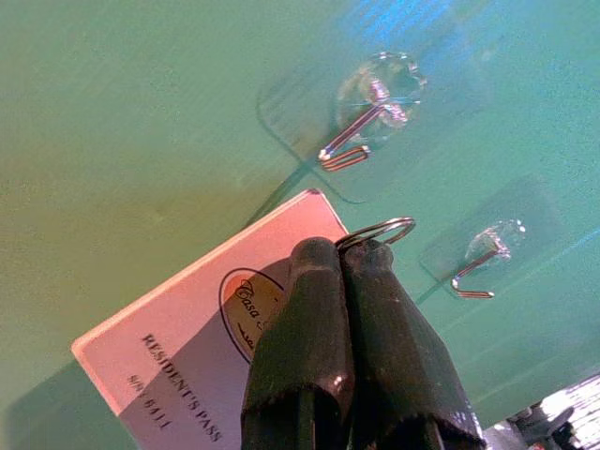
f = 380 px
As the crow flies, the pale resident pass card seen at (187, 347) to pixel (443, 234) is 11.4 cm.
The distance from the camera to the pale resident pass card seen at (187, 347) is 10.5 cm.
Looking through the camera, pixel (306, 209) is about 11.8 cm away.
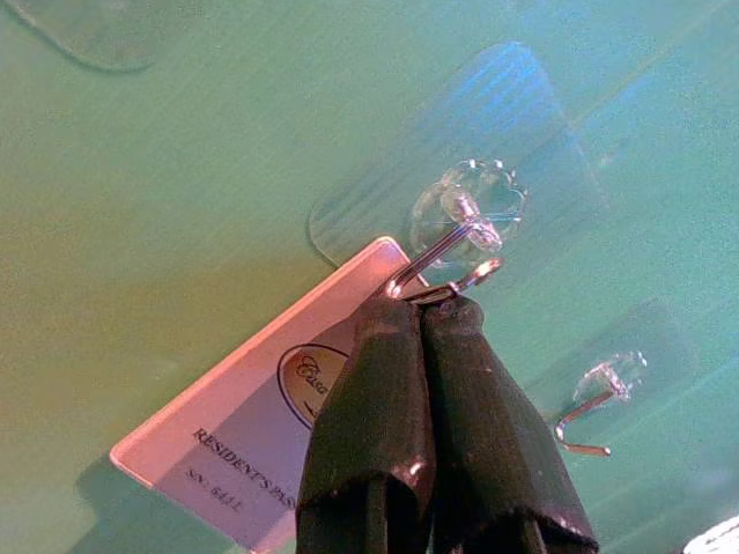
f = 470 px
As the crow flies, pixel (106, 124) to the metal prong seen at (443, 243) is 7.4 cm.
The distance from the camera to the metal prong seen at (443, 243) is 10.9 cm.
Looking through the camera, pixel (625, 416) is about 16.4 cm away.
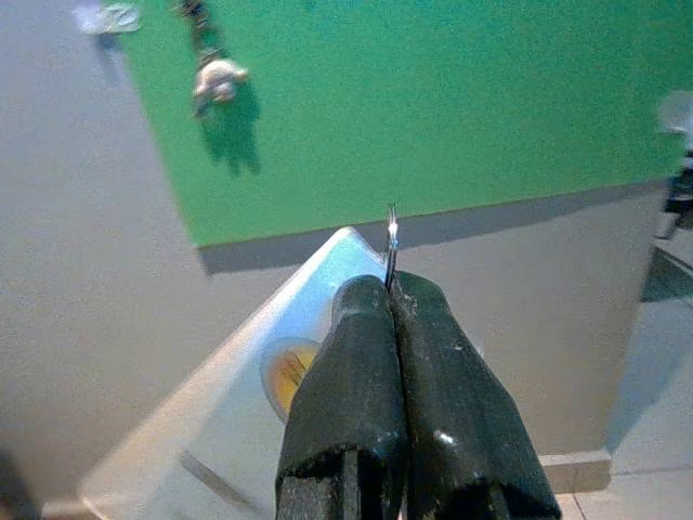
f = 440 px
As the crow flies, pixel (201, 114) to pixel (271, 16) is 11.8 cm.
The distance from the camera to pixel (185, 119) is 45.5 cm.
Looking through the camera, pixel (153, 217) is about 52.5 cm away.
